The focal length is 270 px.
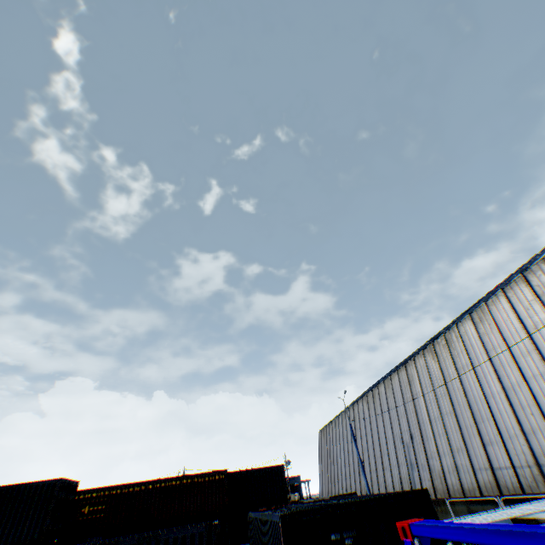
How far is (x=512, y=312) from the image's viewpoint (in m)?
15.7

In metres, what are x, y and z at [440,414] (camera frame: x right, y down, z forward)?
(12.26, 10.33, 19.86)

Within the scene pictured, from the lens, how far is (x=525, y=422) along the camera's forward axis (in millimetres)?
14031

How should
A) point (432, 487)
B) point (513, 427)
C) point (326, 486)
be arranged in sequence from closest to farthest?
point (513, 427), point (432, 487), point (326, 486)

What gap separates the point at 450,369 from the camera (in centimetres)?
1978

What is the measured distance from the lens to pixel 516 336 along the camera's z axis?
50.2ft

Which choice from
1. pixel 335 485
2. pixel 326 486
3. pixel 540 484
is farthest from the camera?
pixel 326 486

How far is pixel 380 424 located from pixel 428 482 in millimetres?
7935

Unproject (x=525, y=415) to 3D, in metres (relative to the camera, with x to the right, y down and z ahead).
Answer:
(13.10, 7.38, 14.09)

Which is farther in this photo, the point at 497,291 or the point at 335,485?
the point at 335,485

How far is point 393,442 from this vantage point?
24.8m

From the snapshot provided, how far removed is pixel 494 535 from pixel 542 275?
1804 centimetres

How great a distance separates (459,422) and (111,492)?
26.7m

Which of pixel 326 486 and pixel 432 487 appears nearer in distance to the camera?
pixel 432 487

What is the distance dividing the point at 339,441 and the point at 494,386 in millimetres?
27006

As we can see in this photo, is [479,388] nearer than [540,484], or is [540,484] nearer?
[540,484]

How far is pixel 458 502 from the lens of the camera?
17.2m

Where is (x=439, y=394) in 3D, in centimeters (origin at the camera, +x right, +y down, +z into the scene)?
(1249, 912, 2034)

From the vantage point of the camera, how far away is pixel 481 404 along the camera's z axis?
16.8 m

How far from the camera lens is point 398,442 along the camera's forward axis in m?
24.4

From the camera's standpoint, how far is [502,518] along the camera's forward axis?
235 cm

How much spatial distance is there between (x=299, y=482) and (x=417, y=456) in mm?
47509

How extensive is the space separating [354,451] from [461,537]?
121ft
